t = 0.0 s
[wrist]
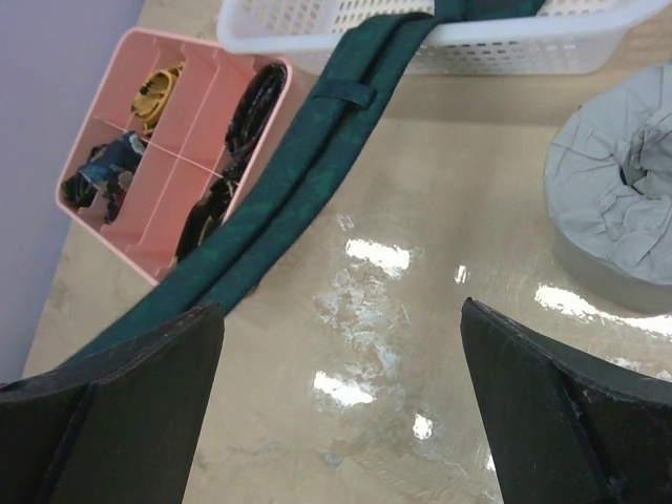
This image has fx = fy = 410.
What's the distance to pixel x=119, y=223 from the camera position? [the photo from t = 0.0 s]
Somewhere near 18.0 in.
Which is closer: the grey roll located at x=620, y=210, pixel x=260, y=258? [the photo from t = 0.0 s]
It looks like the grey roll located at x=620, y=210 is nearer.
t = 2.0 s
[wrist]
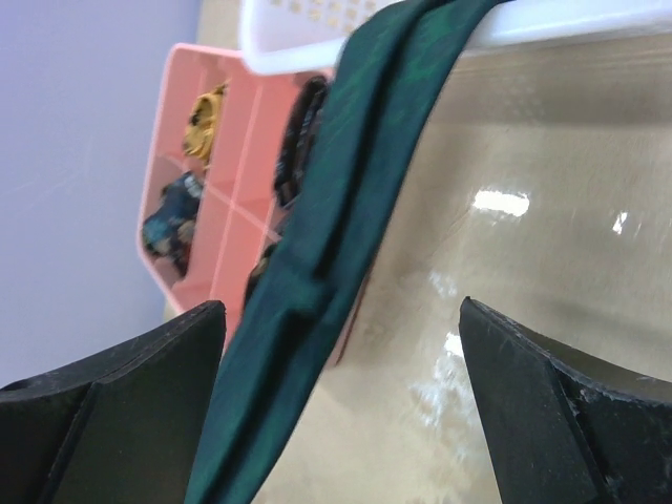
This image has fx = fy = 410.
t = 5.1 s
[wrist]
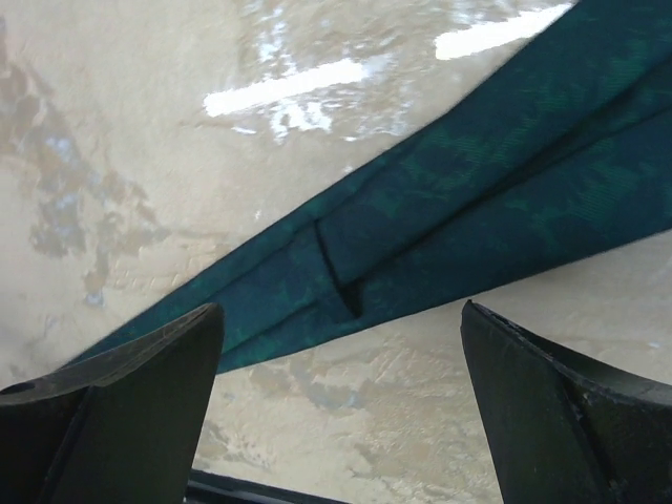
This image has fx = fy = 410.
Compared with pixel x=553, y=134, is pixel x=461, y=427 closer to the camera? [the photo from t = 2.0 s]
no
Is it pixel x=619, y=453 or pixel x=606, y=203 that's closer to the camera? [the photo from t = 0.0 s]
The nearer one is pixel x=619, y=453.
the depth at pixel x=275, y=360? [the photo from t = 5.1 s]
9.3 in, roughly.
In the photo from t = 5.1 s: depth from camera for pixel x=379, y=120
Approximately 6.5 in.
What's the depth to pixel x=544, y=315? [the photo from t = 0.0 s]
Roughly 11.5 in.
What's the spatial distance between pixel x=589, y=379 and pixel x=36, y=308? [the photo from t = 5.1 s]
Approximately 14.6 in.
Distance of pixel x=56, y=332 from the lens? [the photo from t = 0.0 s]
Roughly 23.9 in from the viewpoint.
